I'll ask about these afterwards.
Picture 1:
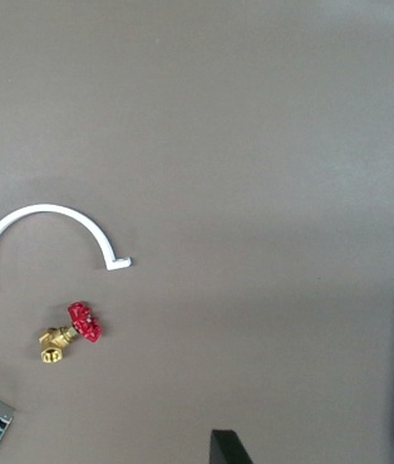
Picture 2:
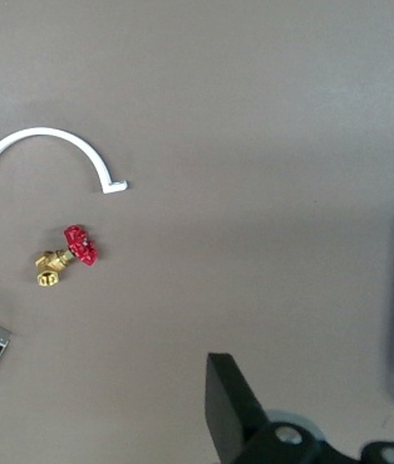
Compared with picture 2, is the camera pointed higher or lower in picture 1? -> higher
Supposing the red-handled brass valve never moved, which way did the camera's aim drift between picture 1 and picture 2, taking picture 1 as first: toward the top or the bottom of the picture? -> the bottom
